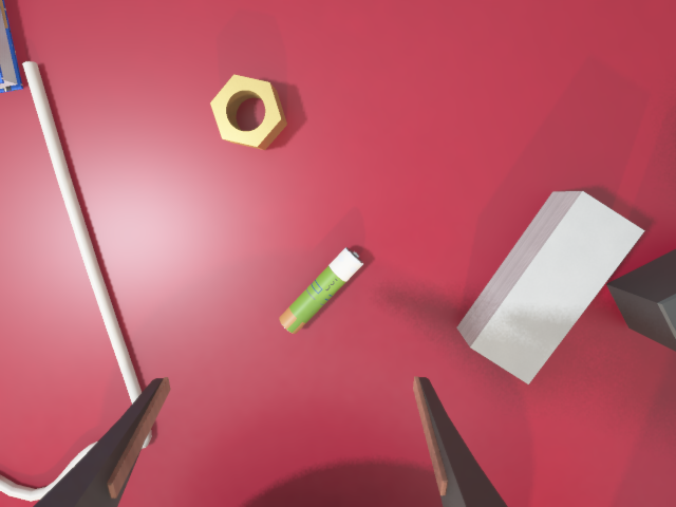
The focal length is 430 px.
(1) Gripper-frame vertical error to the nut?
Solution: About 6.3 cm up.
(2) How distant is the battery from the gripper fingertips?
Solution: The battery is 7.5 cm away.
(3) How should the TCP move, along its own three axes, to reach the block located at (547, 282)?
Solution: The move is 9.2 cm to the right, 0.1 cm up and 5.4 cm forward.
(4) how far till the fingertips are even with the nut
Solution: 10.0 cm more.
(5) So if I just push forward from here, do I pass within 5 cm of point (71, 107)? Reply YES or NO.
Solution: NO
